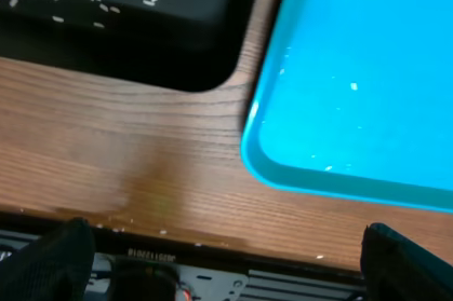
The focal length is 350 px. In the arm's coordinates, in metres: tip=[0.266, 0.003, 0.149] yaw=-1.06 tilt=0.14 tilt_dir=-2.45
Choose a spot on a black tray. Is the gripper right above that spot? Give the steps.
Black tray: pixel (167, 45)
Where the gripper would land: (222, 30)
Offset right in the picture ≈ -0.036 m
Offset up in the picture ≈ -0.012 m
Picture right, in the arm's axes = (cos(yaw), sin(yaw)) = (cos(-1.06), sin(-1.06)) = (0.489, -0.872)
Picture up, in the arm's axes = (-sin(yaw), cos(yaw)) = (0.872, 0.489)
Move = offset right × picture right + offset up × picture up = -0.036 × (0.489, -0.872) + (-0.012) × (0.872, 0.489) = (-0.028, 0.026) m
Target = tip + move = (0.266, 0.003) + (-0.028, 0.026) = (0.238, 0.029) m
Distance to move = √((-0.028)² + 0.026²) = 0.038 m
Lined up (within 0.02 m)? 0.038 ≥ 0.02, so no
